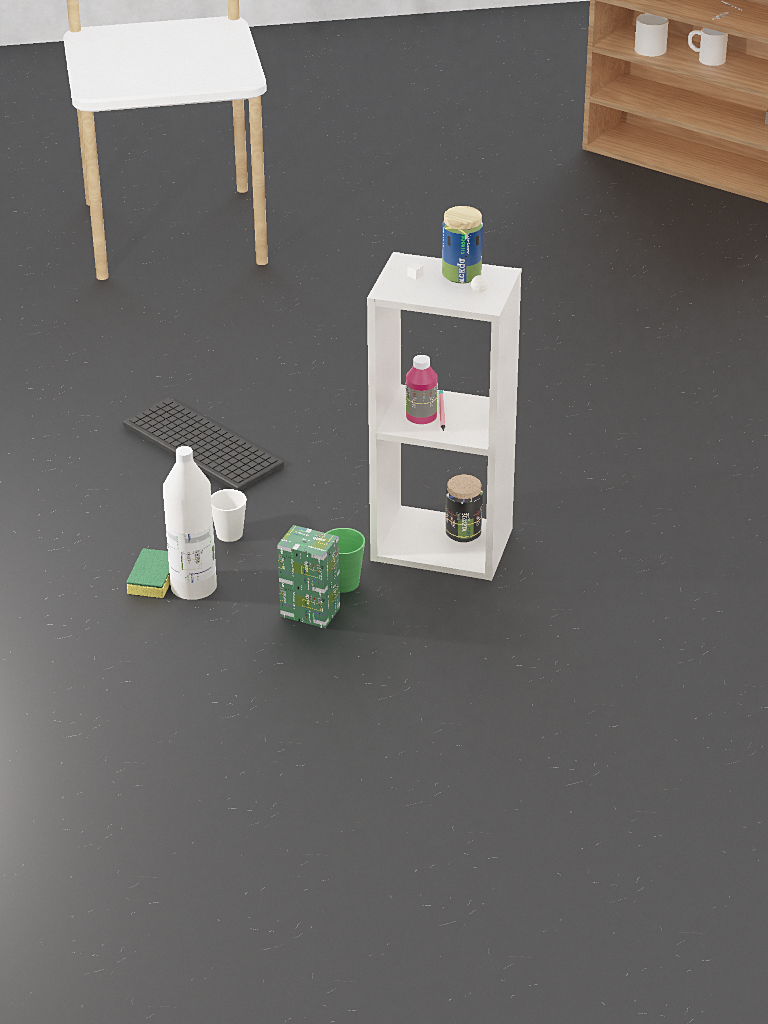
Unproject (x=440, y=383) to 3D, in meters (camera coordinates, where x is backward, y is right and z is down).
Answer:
(-4.715, 0.123, -0.280)

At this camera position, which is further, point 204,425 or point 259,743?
point 204,425

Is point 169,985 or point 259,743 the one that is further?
point 259,743

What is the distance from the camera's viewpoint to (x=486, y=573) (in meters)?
4.135

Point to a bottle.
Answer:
(189, 529)

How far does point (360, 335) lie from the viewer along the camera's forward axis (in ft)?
16.017

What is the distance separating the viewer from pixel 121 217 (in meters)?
5.348

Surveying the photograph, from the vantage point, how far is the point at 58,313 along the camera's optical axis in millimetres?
4970

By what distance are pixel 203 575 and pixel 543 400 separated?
96.8cm

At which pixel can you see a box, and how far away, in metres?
(309,576), 3.968 metres

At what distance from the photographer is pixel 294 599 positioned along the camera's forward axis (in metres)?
4.016

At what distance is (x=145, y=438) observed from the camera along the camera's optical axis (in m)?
4.543

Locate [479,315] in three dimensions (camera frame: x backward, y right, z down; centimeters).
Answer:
(-381.0, 16.8, -34.7)

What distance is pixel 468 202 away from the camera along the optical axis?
5401 millimetres

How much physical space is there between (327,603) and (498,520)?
372 millimetres

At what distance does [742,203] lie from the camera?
538.7 cm

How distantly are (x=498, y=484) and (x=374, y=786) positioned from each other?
0.679 meters

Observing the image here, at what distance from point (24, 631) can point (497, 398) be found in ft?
3.219

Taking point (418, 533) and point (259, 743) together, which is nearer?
point (259, 743)
